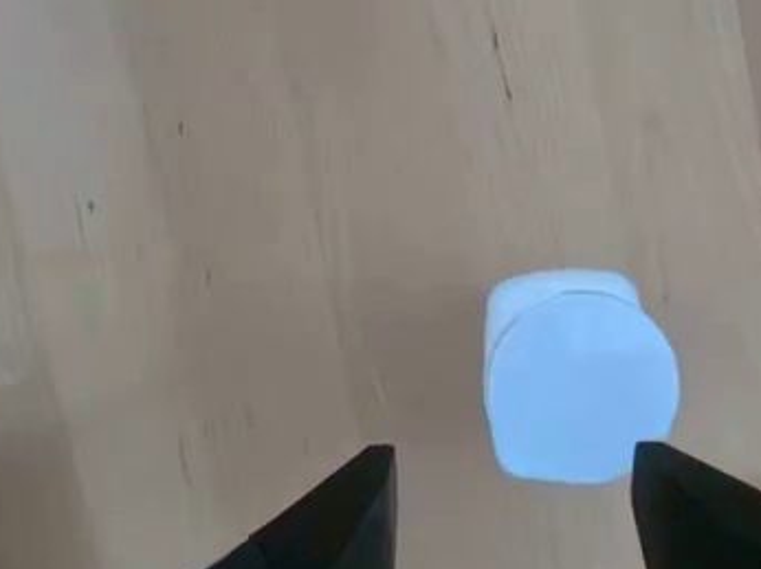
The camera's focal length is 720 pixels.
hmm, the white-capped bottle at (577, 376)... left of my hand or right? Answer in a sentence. With respect to the fingers, the white-capped bottle at (577, 376) is located on the right.
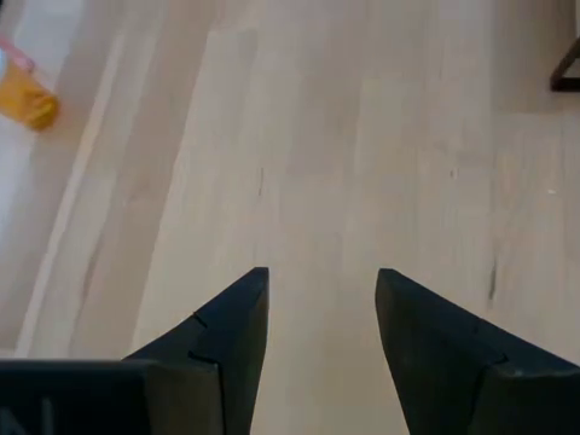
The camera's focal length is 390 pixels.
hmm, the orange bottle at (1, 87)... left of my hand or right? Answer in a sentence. With respect to the fingers, the orange bottle at (1, 87) is located on the left.
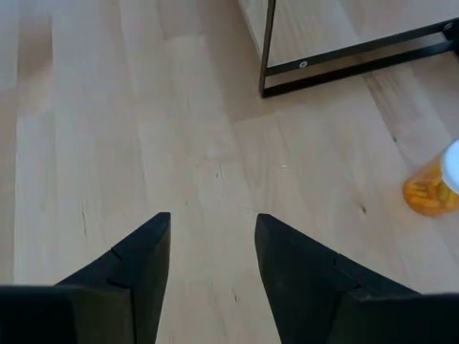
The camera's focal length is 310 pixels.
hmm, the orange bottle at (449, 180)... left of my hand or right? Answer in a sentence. With respect to the fingers, the orange bottle at (449, 180) is located on the right.
